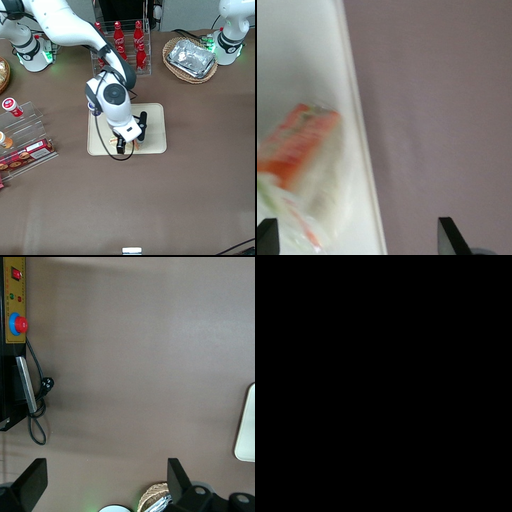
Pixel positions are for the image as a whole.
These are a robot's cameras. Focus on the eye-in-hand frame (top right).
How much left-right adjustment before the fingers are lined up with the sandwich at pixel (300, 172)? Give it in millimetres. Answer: left by 44 millimeters
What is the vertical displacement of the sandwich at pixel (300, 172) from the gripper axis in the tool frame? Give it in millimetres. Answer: up by 17 millimeters
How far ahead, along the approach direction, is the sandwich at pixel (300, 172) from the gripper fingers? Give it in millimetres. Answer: 37 millimeters
